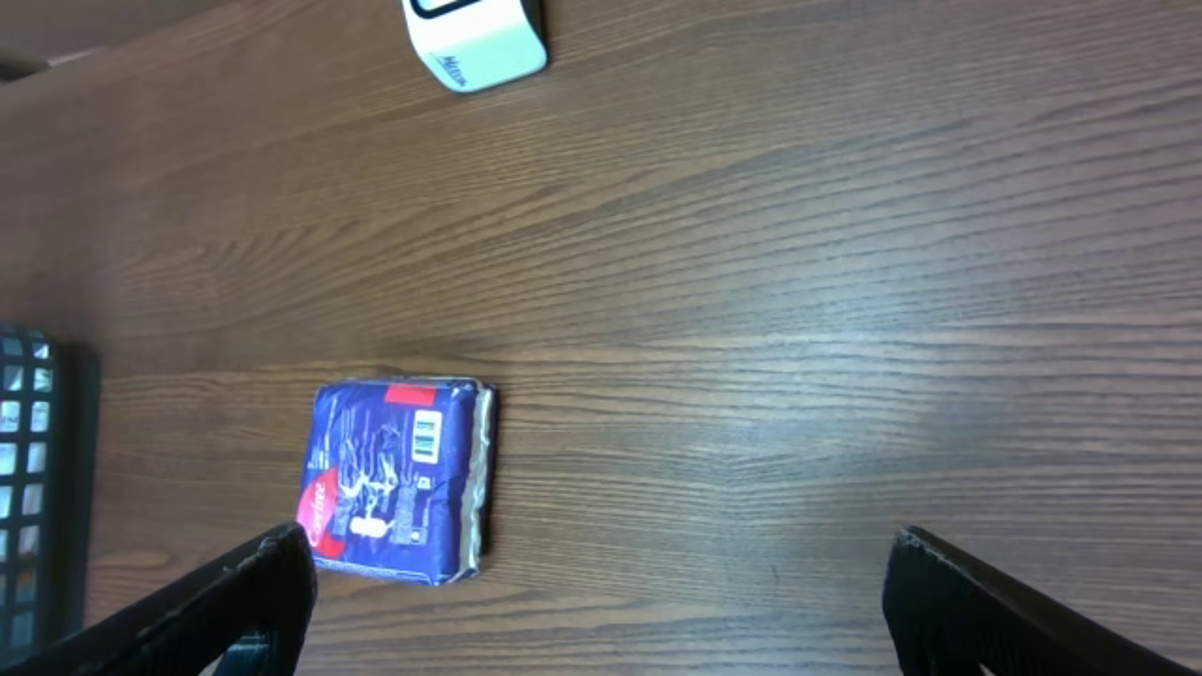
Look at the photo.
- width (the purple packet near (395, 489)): 0.133 m
